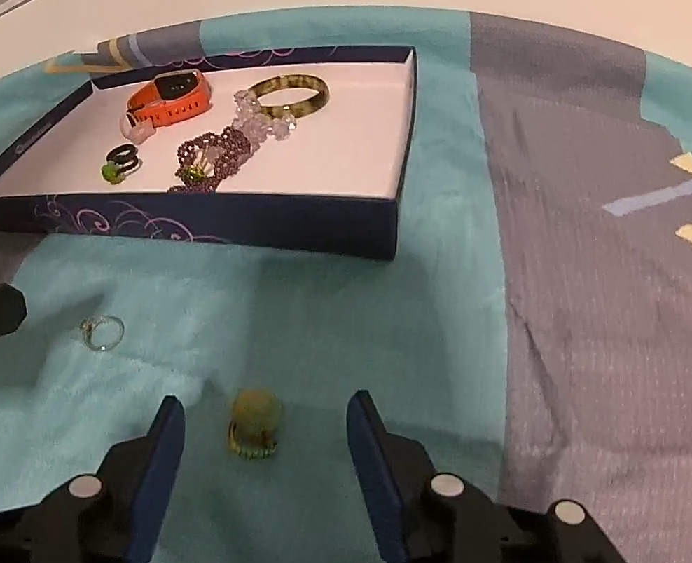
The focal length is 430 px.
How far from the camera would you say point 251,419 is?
0.129 metres

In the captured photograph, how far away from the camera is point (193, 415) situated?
5.41 inches

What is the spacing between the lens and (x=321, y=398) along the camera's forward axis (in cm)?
14.1

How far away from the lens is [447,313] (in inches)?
6.35

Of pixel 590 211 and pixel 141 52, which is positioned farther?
pixel 141 52

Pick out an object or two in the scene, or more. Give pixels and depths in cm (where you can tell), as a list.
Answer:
- navy tray [191, 222]: 18.6 cm
- amber-stoned ring [255, 422]

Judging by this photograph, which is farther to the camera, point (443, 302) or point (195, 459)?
point (443, 302)

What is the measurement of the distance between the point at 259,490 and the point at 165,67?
0.341 m

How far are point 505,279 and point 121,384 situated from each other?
16.1 cm

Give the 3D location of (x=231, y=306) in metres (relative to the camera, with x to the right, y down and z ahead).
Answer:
(-0.046, 0.010, 0.170)

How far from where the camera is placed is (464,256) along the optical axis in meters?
0.181

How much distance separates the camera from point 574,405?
0.131m

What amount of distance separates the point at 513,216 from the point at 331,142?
4.52 inches

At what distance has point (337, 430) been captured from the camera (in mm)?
132

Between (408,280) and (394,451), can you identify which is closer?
(394,451)

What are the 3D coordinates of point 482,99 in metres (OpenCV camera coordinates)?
(0.100, -0.126, 0.272)

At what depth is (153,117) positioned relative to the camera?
0.909 feet

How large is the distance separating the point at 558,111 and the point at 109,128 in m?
0.346
